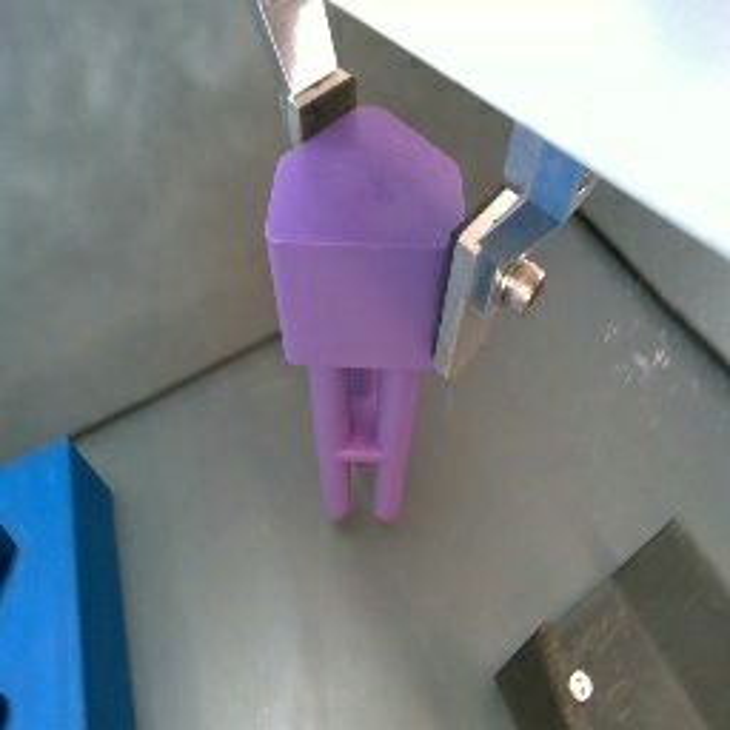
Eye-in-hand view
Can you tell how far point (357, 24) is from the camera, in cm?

I'd estimate 31.4 cm.

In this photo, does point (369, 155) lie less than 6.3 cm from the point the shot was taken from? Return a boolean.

False

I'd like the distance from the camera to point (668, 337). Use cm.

Looks like 31.9 cm.

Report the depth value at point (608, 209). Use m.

Point (608, 209) sits about 0.361 m away.

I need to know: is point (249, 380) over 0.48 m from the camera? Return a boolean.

False

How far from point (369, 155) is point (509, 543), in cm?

Best guess: 18.6 cm.

